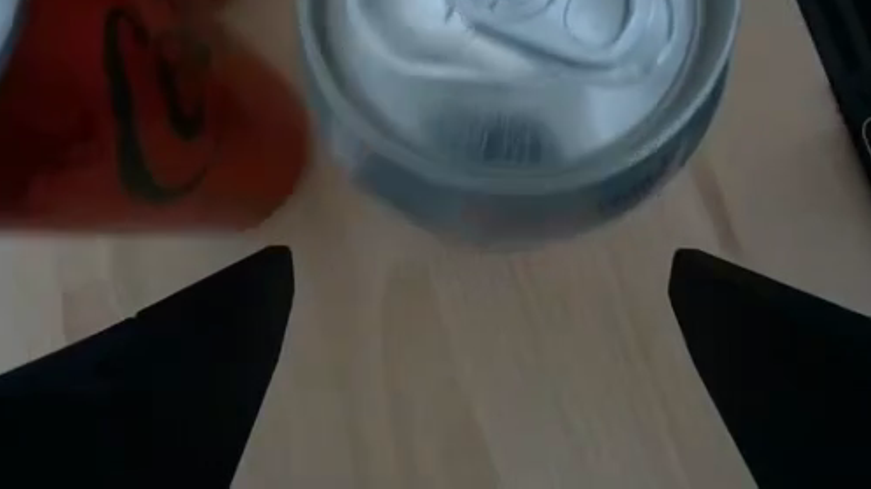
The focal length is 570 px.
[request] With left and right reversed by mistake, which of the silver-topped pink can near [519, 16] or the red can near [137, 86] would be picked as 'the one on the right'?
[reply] the red can
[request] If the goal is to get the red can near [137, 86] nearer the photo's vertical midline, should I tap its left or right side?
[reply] left
